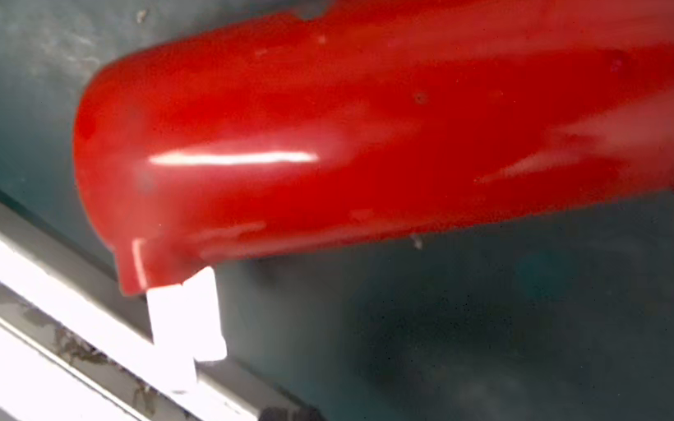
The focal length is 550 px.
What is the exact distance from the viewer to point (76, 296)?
12.5cm

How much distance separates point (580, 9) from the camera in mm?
73

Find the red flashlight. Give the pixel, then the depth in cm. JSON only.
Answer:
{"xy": [394, 125], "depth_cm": 7.5}

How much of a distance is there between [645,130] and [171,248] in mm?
67

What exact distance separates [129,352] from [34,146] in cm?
4.9

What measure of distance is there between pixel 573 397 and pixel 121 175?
0.102 metres

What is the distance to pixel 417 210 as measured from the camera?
8.0cm

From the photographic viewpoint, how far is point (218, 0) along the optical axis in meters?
0.104

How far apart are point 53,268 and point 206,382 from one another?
43 mm

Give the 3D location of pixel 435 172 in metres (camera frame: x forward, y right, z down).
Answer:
(0.077, 0.013, -0.005)

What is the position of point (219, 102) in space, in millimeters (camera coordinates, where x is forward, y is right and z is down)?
(78, -17, -15)

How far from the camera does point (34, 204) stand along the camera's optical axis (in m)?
0.121

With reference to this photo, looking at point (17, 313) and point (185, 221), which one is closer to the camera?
point (185, 221)

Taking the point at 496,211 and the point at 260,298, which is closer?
the point at 496,211

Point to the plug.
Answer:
(185, 326)

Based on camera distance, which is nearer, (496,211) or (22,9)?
(496,211)

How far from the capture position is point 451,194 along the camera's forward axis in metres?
0.079

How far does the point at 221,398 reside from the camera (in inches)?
5.23

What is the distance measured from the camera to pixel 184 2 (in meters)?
0.104
